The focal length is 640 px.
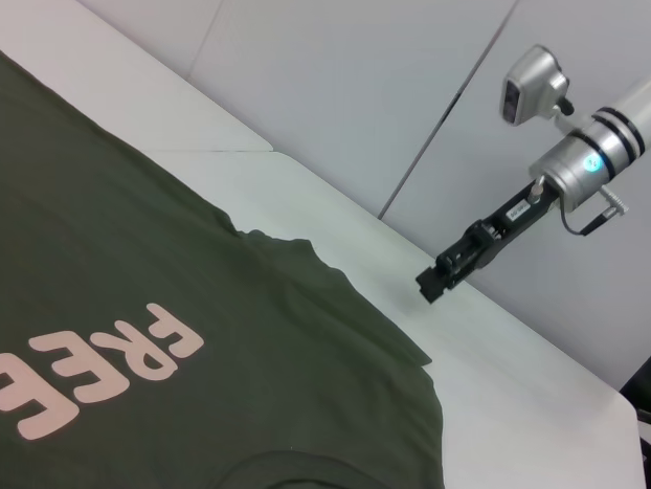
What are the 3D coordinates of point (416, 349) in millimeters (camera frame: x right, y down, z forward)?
(82, 95, 577)

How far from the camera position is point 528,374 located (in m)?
0.69

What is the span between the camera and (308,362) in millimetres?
465

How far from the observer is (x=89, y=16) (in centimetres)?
101.3

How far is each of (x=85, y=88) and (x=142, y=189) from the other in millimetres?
228

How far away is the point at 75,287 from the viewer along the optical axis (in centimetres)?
39.9

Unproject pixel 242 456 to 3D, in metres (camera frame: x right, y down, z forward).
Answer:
(-0.045, 0.116, 0.348)

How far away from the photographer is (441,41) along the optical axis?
2.737 ft

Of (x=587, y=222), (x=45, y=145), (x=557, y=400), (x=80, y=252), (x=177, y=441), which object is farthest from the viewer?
(x=587, y=222)

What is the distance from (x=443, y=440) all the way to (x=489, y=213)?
43.0 centimetres

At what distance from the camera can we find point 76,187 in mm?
509

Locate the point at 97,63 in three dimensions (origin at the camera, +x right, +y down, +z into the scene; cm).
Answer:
(-29.4, -23.4, 82.9)

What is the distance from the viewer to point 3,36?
0.73 meters

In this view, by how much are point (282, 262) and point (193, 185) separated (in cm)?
13.9

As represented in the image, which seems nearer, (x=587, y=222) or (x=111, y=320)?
(x=111, y=320)

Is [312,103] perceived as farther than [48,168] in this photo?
Yes

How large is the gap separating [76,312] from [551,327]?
25.21 inches

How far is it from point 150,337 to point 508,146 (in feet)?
1.89

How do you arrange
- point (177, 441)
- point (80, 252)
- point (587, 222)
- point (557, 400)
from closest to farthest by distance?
1. point (177, 441)
2. point (80, 252)
3. point (557, 400)
4. point (587, 222)

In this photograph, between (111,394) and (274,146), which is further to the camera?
(274,146)

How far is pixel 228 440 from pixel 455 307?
450 mm

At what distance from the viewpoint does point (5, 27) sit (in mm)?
755

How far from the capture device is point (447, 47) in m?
0.83
